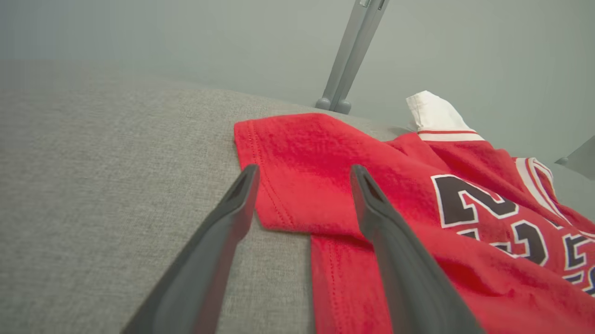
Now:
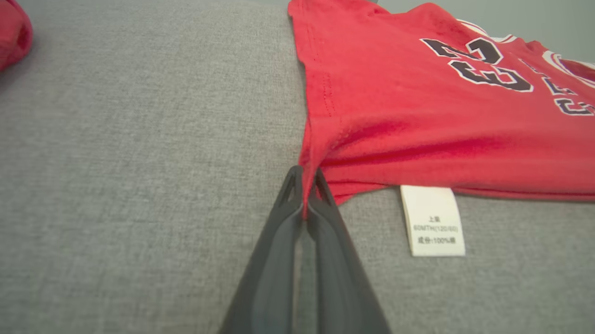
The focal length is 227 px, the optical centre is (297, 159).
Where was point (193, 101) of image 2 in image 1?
[98, 275]
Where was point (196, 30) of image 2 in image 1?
[137, 150]
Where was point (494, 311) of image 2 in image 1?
out of view
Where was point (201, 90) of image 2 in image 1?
[112, 255]
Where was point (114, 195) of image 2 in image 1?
out of view
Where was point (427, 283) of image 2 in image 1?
out of view
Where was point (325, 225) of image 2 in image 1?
on the gripper
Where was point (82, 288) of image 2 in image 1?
out of view
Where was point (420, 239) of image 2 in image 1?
out of view
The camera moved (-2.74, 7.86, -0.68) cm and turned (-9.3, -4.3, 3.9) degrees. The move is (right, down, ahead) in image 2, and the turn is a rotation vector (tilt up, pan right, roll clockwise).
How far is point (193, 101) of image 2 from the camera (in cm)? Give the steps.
Match in image 1: (98, 275)
Lens distortion: too large to triangulate
Depth by eye ≈ 12.9 cm
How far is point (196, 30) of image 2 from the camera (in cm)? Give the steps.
Match in image 1: (137, 150)
Lens distortion: small
Corrected for the turn = (137, 150) rotated by (9.3, 4.3, -3.9) degrees = (158, 124)
Shift in y = 124 - 30 = 94 px
Pixels from centre = 124 - 159 = -35 px
Depth = (focal length · move down - pixels from centre · move ahead) / shift = (227 · 7.86 - (-35) · (-0.68)) / 94 = (1784.22 - 23.8) / 94 = 1760.42 / 94 = 18.7 cm
